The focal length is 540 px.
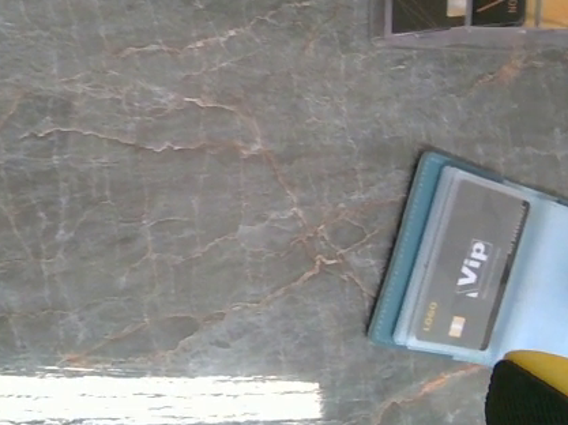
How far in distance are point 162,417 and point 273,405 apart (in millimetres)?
56

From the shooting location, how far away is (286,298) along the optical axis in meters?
0.269

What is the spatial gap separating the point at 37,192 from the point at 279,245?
11.4 cm

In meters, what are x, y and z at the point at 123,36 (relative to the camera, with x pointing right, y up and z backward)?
(-0.067, 0.074, -0.215)

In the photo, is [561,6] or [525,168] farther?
[525,168]

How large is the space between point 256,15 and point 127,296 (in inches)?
5.48

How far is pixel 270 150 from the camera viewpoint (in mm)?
252

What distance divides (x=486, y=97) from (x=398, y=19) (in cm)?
7.8

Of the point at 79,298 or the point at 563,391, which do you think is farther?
the point at 79,298

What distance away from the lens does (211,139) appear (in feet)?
0.784

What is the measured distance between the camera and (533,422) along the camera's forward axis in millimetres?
89

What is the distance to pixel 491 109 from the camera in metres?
0.305

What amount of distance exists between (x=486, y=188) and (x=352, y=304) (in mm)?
95

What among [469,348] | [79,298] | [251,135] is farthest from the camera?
[469,348]

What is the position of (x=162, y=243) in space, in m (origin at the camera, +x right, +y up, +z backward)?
(-0.054, -0.014, -0.237)

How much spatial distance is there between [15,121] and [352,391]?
0.701 feet

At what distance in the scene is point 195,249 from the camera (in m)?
0.244

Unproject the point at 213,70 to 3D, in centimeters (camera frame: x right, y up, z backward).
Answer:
(-3.2, 6.4, -23.4)

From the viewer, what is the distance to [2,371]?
0.215 m

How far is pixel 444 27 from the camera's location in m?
0.240

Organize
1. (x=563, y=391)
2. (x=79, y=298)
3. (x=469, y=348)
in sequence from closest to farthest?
1. (x=563, y=391)
2. (x=79, y=298)
3. (x=469, y=348)

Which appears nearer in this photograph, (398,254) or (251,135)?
(251,135)

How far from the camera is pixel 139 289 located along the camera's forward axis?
23.5 cm
